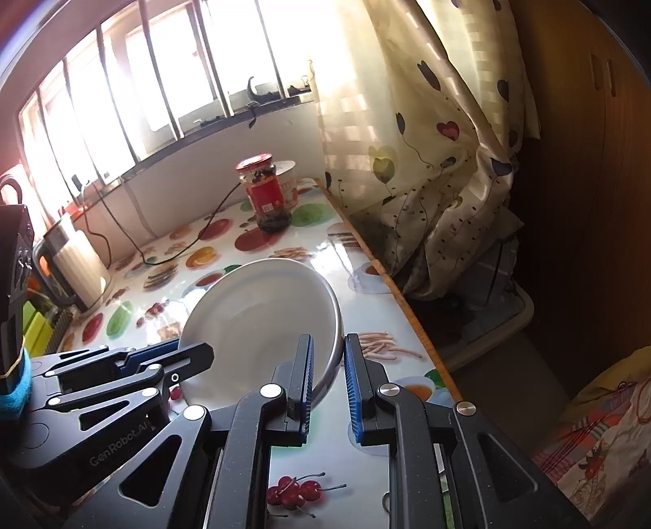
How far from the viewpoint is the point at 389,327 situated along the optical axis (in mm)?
245

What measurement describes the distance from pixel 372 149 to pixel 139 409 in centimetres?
47.9

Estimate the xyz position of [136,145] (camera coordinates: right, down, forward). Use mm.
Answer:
(-510, -354, 461)

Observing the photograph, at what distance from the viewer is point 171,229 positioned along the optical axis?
603mm

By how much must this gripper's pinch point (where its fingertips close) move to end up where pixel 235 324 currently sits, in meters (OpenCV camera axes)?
(-0.064, -0.003, 0.037)

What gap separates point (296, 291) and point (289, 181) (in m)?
0.37

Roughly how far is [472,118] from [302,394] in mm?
416

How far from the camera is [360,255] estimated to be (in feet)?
1.12

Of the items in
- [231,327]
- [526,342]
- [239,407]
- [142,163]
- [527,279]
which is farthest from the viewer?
[526,342]

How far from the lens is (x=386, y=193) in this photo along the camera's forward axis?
47.1 centimetres

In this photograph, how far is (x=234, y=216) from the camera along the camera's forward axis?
55.4 centimetres

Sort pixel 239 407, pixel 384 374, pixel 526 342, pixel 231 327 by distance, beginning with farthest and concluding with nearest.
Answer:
pixel 526 342 > pixel 231 327 > pixel 384 374 > pixel 239 407

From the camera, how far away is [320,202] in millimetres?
501

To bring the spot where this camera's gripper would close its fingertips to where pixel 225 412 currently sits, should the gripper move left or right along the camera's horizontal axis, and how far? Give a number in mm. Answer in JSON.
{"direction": "left", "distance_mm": 34}

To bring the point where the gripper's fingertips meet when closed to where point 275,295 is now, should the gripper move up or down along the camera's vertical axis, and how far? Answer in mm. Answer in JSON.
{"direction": "up", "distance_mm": 24}

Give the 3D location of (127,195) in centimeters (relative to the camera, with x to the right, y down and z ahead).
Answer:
(-54.3, -22.4, 50.5)

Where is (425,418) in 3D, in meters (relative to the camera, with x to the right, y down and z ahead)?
(0.030, 0.043, 0.062)

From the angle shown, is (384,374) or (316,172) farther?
(316,172)

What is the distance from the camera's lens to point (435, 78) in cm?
29.4

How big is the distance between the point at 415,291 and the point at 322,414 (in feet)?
1.27

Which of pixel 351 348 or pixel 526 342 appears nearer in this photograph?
pixel 351 348

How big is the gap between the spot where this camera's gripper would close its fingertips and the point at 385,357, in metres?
0.12

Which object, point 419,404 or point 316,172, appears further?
point 316,172

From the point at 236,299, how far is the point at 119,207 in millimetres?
660

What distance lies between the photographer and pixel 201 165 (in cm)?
53.0

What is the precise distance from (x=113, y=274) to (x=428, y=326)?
0.86 m

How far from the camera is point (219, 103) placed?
50.1 cm
